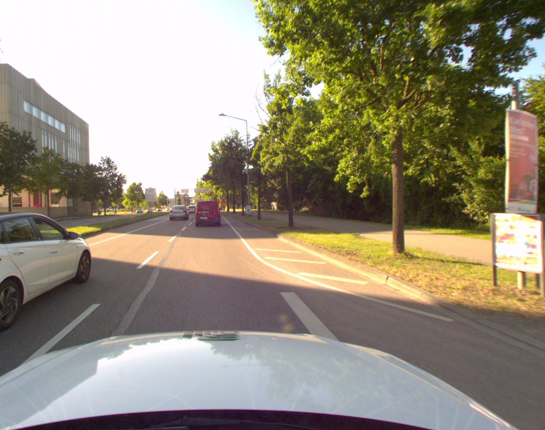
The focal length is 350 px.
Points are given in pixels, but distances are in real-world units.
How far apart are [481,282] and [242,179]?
109 feet

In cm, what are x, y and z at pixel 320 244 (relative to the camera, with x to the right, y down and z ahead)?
(143, 93, 1179)

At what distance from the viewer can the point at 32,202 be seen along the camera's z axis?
64100mm

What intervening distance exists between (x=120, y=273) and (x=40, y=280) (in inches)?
107

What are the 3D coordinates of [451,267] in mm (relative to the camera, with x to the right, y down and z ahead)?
(3716, 1099, 8396)

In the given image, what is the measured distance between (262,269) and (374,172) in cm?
455

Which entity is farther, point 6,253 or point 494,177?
point 494,177

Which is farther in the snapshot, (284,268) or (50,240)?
(284,268)

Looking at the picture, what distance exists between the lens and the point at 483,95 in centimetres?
897

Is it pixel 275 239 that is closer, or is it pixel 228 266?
pixel 228 266

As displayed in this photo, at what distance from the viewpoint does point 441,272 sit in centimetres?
749

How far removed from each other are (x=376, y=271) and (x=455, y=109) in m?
4.13

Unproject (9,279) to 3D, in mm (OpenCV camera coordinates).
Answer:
(-3277, 806, 3802)

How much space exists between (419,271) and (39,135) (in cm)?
6546

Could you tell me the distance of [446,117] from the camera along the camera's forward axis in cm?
844

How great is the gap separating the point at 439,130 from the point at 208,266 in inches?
242

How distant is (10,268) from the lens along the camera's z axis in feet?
12.5

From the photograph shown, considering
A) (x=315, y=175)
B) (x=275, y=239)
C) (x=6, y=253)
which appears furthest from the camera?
(x=315, y=175)

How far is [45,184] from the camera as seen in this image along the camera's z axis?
40672 mm

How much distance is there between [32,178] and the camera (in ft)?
134

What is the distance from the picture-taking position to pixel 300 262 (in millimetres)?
9184

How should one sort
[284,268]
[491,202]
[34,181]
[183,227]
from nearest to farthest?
1. [284,268]
2. [491,202]
3. [183,227]
4. [34,181]

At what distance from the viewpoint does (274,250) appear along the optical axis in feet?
37.9
